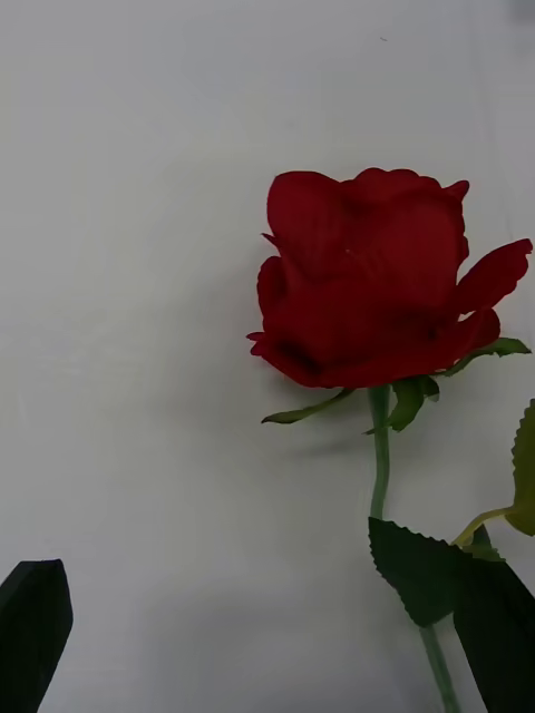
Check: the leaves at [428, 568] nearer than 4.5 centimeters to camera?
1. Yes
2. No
2.
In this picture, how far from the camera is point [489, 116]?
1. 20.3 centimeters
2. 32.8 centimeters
1.
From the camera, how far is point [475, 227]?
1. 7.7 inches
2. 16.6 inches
1.
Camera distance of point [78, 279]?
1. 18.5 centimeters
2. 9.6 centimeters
1.
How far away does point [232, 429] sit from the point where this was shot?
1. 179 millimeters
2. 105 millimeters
1.
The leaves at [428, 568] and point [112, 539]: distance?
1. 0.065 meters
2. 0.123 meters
2.
